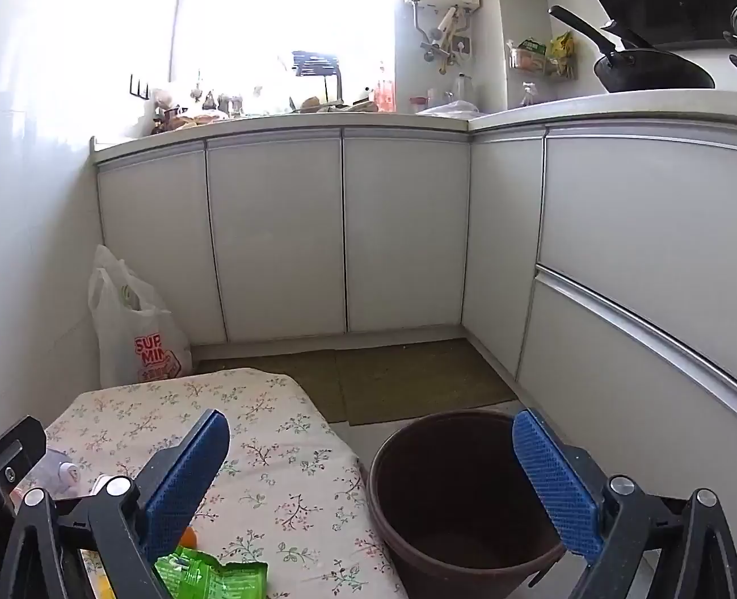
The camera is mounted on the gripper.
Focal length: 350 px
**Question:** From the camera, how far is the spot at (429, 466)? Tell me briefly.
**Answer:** Around 464 mm.

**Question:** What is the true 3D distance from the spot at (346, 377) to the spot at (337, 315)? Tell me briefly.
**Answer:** Estimated: 202 mm.

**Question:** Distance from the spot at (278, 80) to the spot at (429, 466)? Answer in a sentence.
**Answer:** It's about 1601 mm.

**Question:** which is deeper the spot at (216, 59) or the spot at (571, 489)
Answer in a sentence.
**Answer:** It would be the spot at (216, 59).

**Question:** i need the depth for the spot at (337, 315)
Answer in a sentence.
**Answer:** Its depth is about 1132 mm.

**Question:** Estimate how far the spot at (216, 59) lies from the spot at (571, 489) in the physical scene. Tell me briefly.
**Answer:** 1878 mm

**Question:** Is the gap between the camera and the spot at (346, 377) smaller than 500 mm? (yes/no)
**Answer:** No.

